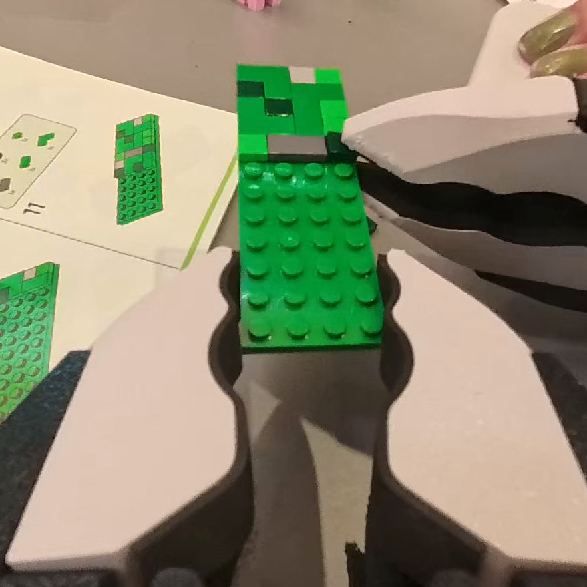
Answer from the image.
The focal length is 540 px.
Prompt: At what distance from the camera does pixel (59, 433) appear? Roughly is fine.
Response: 8 centimetres, roughly.

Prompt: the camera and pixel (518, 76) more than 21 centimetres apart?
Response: No

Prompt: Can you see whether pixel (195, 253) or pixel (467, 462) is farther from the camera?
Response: The farther one is pixel (195, 253).

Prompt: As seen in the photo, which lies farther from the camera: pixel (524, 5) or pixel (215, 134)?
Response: My answer is pixel (215, 134).

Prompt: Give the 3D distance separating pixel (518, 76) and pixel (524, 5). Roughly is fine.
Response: Just about 3 centimetres.

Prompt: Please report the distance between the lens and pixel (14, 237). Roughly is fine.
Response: That's 20 centimetres.

